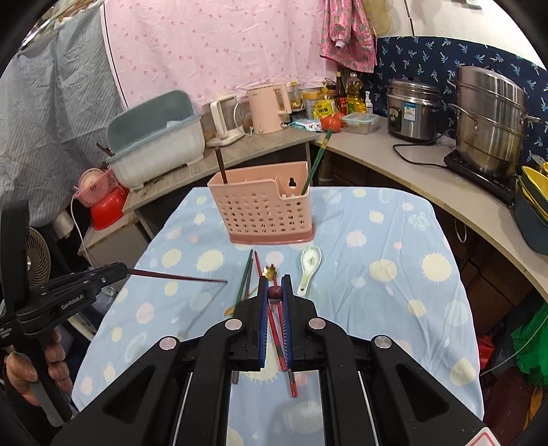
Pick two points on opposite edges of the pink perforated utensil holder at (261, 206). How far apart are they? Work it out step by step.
Actual span ≈ 15.7 cm
Opposite edges: (256, 166), (265, 243)
Apparent span = √((265 − 256)² + (243 − 166)²) = 78 px
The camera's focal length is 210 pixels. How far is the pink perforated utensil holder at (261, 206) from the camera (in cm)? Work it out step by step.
Depth = focal length × actual span / apparent span = 210 × 15.7 / 78 = 42.3 cm
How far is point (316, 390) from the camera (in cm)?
21.4
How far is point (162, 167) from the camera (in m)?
0.702
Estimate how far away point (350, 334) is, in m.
0.264
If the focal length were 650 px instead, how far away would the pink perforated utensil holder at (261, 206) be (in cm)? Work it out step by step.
Depth = focal length × actual span / apparent span = 650 × 15.7 / 78 = 130.8 cm
